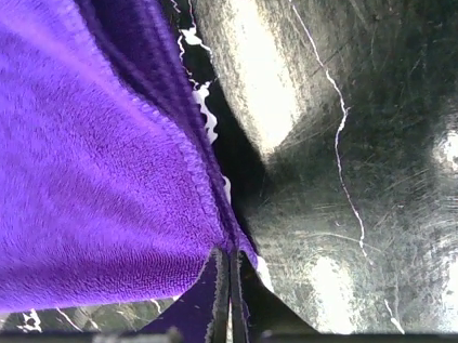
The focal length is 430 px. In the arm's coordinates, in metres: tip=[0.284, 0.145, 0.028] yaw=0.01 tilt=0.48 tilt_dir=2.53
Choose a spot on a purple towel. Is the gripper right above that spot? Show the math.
Purple towel: pixel (53, 179)
Going straight down, the gripper lands at: (250, 227)
Gap right in the image ≈ -0.084 m
Gap up in the image ≈ 0.010 m
Image right, in the arm's axes = (cos(yaw), sin(yaw)) = (cos(0.01), sin(0.01)) = (1.000, 0.010)
Image up, in the arm's axes = (-sin(yaw), cos(yaw)) = (-0.010, 1.000)
Move = gap right · image right + gap up · image up = -0.084 · (1.000, 0.010) + 0.010 · (-0.010, 1.000) = (-0.084, 0.009) m
New position = tip + move = (0.284, 0.145) + (-0.084, 0.009) = (0.200, 0.154) m
Distance to move = √((-0.084)² + 0.009²) = 0.084 m
Lined up (within 0.02 m)? 0.084 ≥ 0.02, so no
